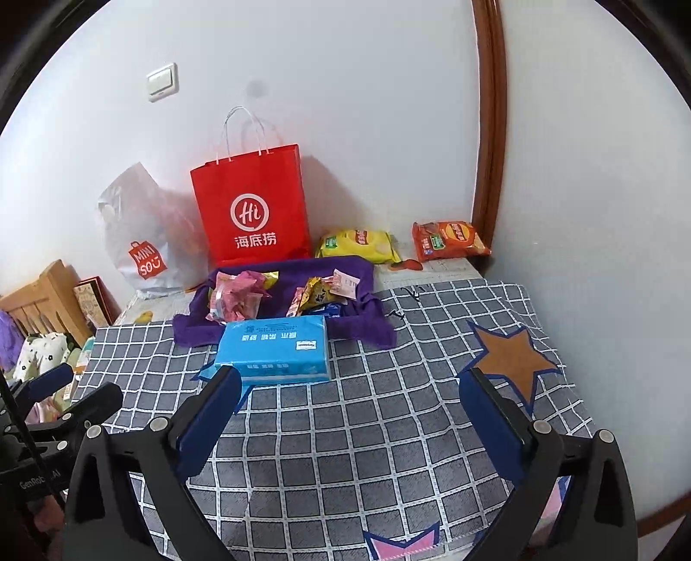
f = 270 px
Prompt: I need to know: is the yellow packet at (318, 296) over 30cm from the camera? Return a boolean.
Response: true

Prompt: what depth is the purple towel at (367, 319) at
Roughly is fine.
Response: about 41cm

Prompt: At what distance from the camera does the yellow chip bag at (359, 246) appear? Roughly is fine.
Response: about 61cm

Prompt: Taking depth into account, what's the distance between the orange chip bag at (449, 240) and the white plastic bag at (138, 233)? Roughly is fine.
Response: about 73cm

Prompt: Distance, the spot at pixel (135, 389) to the red paper bag at (253, 207)? Roughly is fine.
Response: about 42cm

Prompt: Tell me which of the blue tissue pack at (274, 350) and the spot at pixel (516, 200) sits nearer to the lens.
Response: the blue tissue pack at (274, 350)

